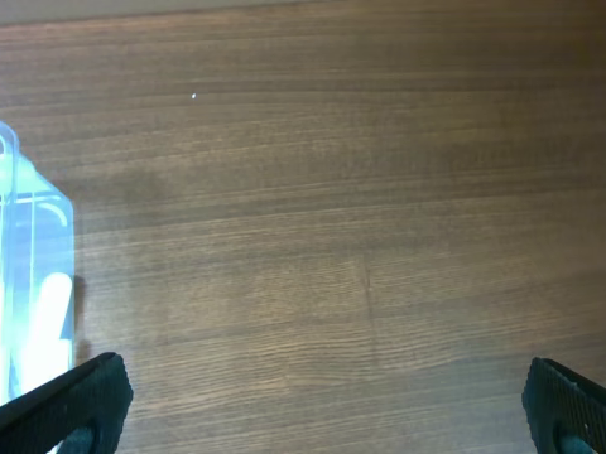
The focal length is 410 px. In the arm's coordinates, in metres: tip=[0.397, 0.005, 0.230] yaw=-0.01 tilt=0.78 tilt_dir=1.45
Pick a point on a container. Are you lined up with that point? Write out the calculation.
Container: at (28, 351)
Going straight down, the gripper lands at: (292, 372)
Error right in the picture ≈ -0.199 m
Error up in the picture ≈ 0.013 m
Picture right, in the arm's axes = (cos(yaw), sin(yaw)) = (cos(-0.01), sin(-0.01)) = (1.000, -0.010)
Picture up, in the arm's axes = (-sin(yaw), cos(yaw)) = (0.010, 1.000)
Move = error right × picture right + error up × picture up = -0.199 × (1.000, -0.010) + 0.013 × (0.010, 1.000) = (-0.199, 0.015) m
Goal = tip + move = (0.397, 0.005) + (-0.199, 0.015) = (0.198, 0.020) m
Distance to move = √((-0.199)² + 0.015²) = 0.200 m
Lined up (within 0.02 m)? 0.200 ≥ 0.02, so no
